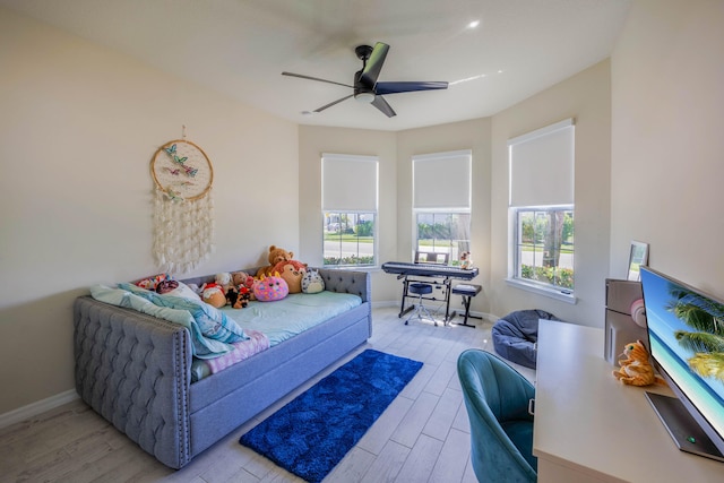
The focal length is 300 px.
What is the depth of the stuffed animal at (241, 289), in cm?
341.8
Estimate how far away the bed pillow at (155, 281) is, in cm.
269.8
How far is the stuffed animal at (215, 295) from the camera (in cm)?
298.6
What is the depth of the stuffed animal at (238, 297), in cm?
308.3
